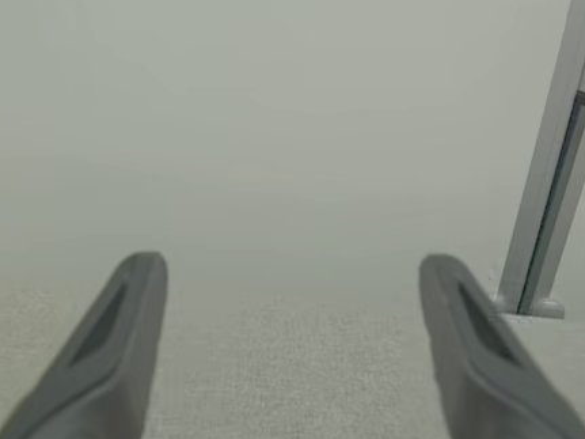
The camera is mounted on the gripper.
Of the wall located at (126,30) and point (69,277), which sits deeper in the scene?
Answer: point (69,277)
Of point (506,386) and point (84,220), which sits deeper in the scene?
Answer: point (84,220)
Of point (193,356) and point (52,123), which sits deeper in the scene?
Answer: point (52,123)
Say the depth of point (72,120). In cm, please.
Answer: 74.0
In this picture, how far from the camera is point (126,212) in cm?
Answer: 77.8
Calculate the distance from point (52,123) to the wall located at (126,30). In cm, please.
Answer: 13.6
